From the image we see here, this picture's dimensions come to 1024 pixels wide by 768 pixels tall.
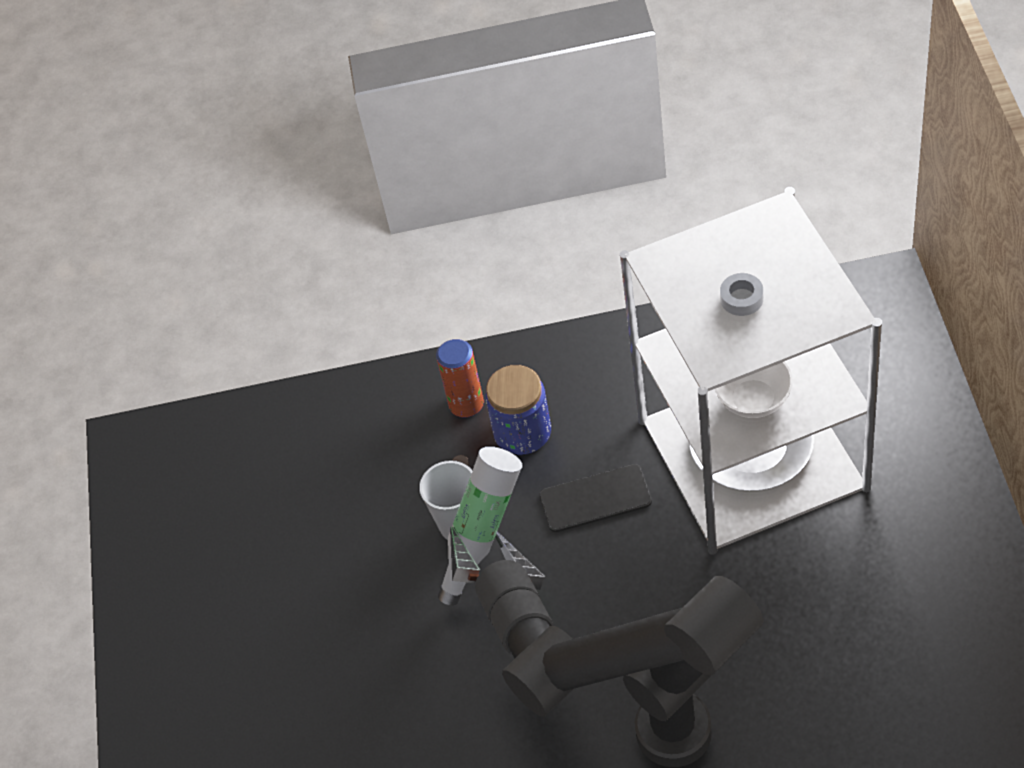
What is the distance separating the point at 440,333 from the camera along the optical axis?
4.021 meters

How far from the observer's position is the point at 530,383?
2694 mm

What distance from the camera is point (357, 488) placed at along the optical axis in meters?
2.766

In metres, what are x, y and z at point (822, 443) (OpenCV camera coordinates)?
(0.449, 0.086, 2.706)

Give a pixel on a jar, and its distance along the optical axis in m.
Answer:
[518, 409], 2.673 m

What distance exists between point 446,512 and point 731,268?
1.740 ft

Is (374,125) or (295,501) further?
(374,125)

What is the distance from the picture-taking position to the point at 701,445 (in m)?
2.413

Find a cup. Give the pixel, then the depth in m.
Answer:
(445,492), 2.685 m

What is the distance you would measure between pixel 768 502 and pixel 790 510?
0.110ft

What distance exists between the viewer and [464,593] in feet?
8.661

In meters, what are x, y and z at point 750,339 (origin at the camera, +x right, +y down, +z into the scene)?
(0.300, -0.056, 2.356)

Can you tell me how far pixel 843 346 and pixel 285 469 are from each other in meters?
0.857

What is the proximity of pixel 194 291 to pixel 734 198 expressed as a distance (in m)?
1.219

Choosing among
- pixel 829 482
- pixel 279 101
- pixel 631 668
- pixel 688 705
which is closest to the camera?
pixel 631 668

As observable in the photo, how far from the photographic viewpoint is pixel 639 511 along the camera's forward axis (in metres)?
2.684

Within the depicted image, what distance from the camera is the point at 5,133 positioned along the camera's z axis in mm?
4541

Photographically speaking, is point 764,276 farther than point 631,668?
Yes

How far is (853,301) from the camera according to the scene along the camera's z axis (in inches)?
93.35
